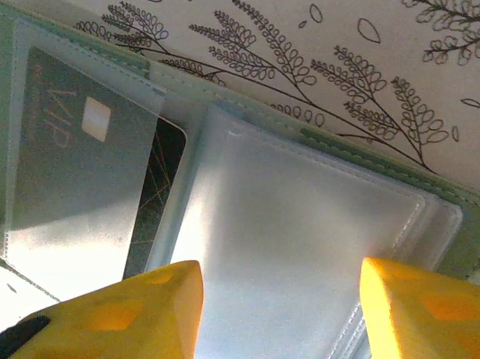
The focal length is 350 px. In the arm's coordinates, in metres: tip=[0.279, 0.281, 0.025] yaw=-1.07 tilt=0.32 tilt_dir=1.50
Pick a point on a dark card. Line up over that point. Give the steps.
Dark card: at (158, 188)
Going straight down, the gripper lands at: (287, 262)
Gap right in the picture ≈ -0.038 m
Gap up in the picture ≈ 0.020 m
Picture right, in the arm's axes = (cos(yaw), sin(yaw)) = (cos(-1.07), sin(-1.07)) = (0.480, -0.877)
Picture up, in the arm's axes = (-sin(yaw), cos(yaw)) = (0.877, 0.480)
Move = gap right × picture right + gap up × picture up = -0.038 × (0.480, -0.877) + 0.020 × (0.877, 0.480) = (-0.001, 0.043) m
Target = tip + move = (0.279, 0.281) + (-0.001, 0.043) = (0.278, 0.324) m
Distance to move = √((-0.001)² + 0.043²) = 0.043 m
Lined up already (within 0.02 m)? 0.043 ≥ 0.02, so no
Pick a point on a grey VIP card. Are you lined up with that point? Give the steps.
Grey VIP card: at (68, 179)
Going straight down, the gripper lands at: (287, 262)
Gap right in the picture ≈ -0.071 m
Gap up in the picture ≈ 0.021 m
Picture right, in the arm's axes = (cos(yaw), sin(yaw)) = (cos(-1.07), sin(-1.07)) = (0.480, -0.877)
Picture up, in the arm's axes = (-sin(yaw), cos(yaw)) = (0.877, 0.480)
Move = gap right × picture right + gap up × picture up = -0.071 × (0.480, -0.877) + 0.021 × (0.877, 0.480) = (-0.016, 0.072) m
Target = tip + move = (0.279, 0.281) + (-0.016, 0.072) = (0.263, 0.353) m
Distance to move = √((-0.016)² + 0.072²) = 0.074 m
Lined up (within 0.02 m)? 0.074 ≥ 0.02, so no
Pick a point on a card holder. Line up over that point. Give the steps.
Card holder: at (473, 233)
Going straight down, the gripper lands at: (287, 262)
Gap right in the picture ≈ 0.047 m
Gap up in the picture ≈ 0.013 m
Picture right, in the arm's axes = (cos(yaw), sin(yaw)) = (cos(-1.07), sin(-1.07)) = (0.480, -0.877)
Picture up, in the arm's axes = (-sin(yaw), cos(yaw)) = (0.877, 0.480)
Move = gap right × picture right + gap up × picture up = 0.047 × (0.480, -0.877) + 0.013 × (0.877, 0.480) = (0.034, -0.035) m
Target = tip + move = (0.279, 0.281) + (0.034, -0.035) = (0.313, 0.246) m
Distance to move = √(0.034² + (-0.035)²) = 0.049 m
Lined up already (within 0.02 m)? 0.049 ≥ 0.02, so no
